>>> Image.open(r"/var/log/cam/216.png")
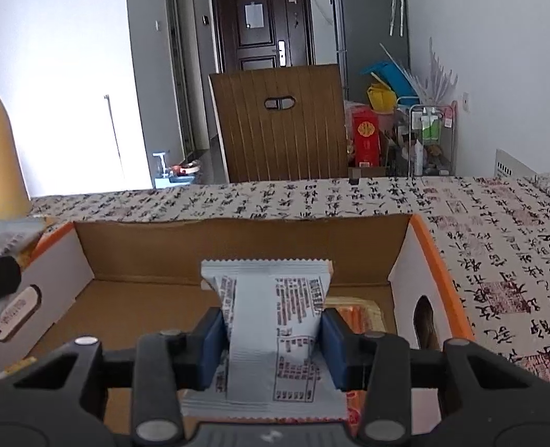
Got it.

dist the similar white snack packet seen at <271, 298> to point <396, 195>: 45.1 cm.
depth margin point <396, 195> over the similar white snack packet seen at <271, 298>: 40.9 cm.
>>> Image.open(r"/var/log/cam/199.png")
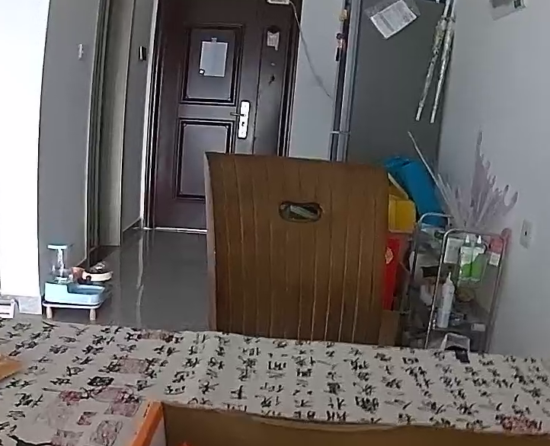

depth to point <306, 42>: 465.5 cm.
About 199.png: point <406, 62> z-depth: 297.8 cm.
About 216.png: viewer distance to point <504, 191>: 52.5 cm.
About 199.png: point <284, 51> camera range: 469.8 cm.
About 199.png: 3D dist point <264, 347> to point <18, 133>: 235.1 cm.
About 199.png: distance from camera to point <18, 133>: 252.9 cm.
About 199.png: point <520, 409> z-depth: 50.0 cm.
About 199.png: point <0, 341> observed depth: 55.7 cm.
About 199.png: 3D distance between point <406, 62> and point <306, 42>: 185.0 cm.
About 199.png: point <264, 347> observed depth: 60.5 cm.
